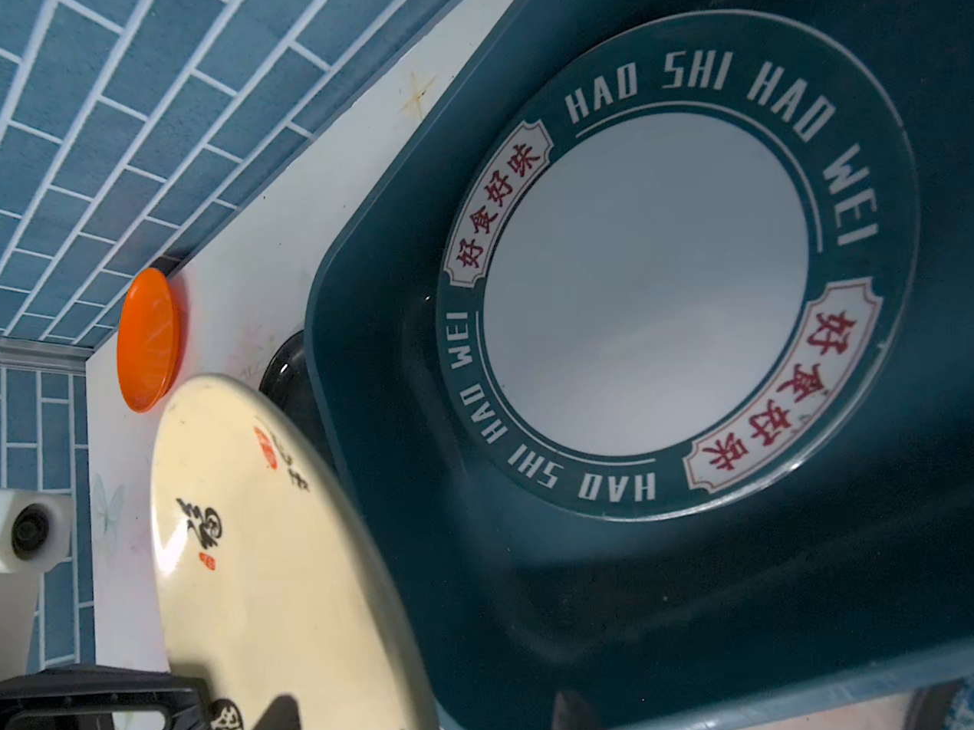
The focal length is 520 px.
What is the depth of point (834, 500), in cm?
19.3
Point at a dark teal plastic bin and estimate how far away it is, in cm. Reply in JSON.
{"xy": [939, 554], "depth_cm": 16.5}
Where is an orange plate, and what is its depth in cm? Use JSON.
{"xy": [152, 317], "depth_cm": 59.0}
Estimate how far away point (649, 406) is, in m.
0.21
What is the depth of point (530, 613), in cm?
26.9
